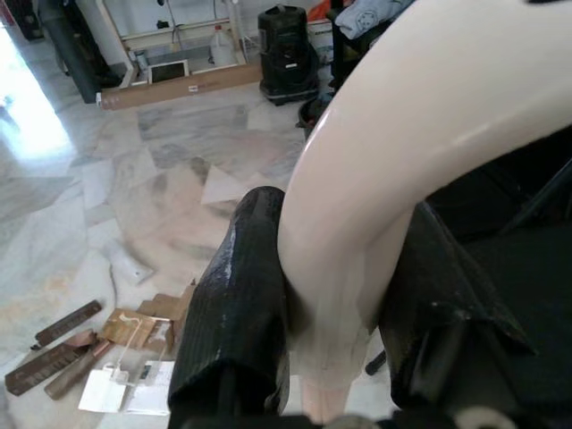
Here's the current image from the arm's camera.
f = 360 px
Point (x=67, y=295) is more remote from the camera than point (x=508, y=147) by 100.9 centimetres.
As for point (x=70, y=349) and point (x=433, y=113), the farther away is point (x=70, y=349).
Point (x=508, y=147) lies at a distance from point (x=433, y=35) of about 2.8 centimetres.
